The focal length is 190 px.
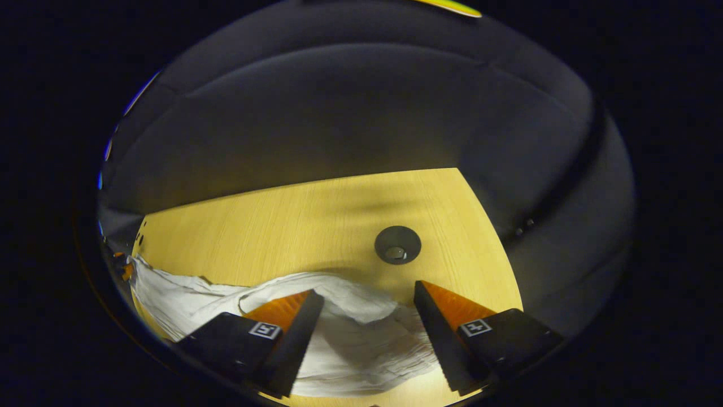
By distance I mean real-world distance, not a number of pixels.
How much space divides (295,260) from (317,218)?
0.106 m

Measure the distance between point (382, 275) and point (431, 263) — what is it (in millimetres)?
85

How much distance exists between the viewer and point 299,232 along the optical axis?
33.3 centimetres

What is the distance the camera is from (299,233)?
1.087 feet

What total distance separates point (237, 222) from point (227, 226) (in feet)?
0.113

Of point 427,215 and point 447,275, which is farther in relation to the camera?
point 427,215

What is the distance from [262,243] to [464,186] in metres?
0.482

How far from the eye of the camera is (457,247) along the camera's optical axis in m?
0.288

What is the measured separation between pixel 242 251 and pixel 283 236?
10.7cm

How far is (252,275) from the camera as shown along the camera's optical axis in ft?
0.888

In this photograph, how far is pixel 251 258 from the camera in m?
0.297

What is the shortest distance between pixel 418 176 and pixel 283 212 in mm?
333

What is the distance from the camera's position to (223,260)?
292 millimetres

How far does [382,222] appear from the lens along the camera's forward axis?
0.336 meters

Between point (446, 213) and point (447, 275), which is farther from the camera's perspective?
point (446, 213)

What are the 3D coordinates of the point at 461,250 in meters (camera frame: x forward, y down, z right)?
(0.283, 0.087, 0.177)

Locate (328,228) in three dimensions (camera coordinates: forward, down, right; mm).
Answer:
(335, 43, -64)

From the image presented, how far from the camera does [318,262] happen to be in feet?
0.945

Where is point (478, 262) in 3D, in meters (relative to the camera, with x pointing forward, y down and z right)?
(0.265, 0.112, 0.209)

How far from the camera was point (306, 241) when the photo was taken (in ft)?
1.044
